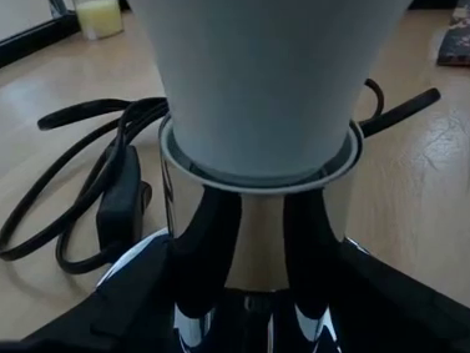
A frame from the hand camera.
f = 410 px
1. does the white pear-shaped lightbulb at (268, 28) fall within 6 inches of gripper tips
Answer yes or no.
Yes
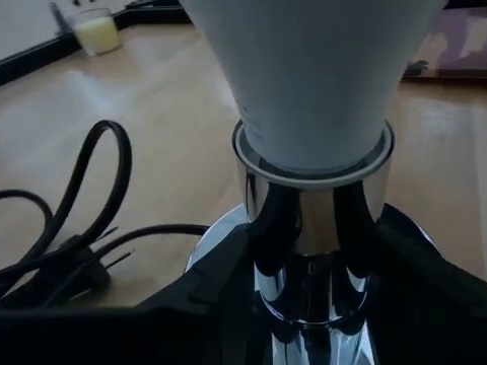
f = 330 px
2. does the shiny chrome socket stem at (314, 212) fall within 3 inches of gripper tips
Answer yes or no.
Yes
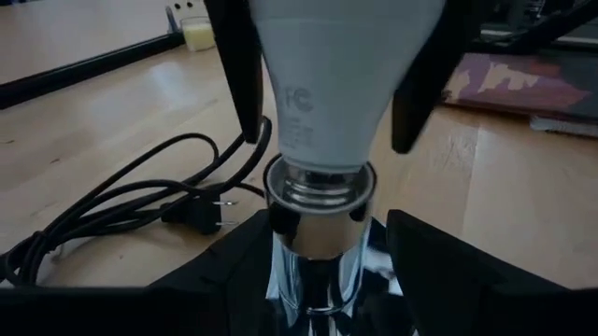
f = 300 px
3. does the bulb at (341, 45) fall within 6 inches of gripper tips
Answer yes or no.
Yes
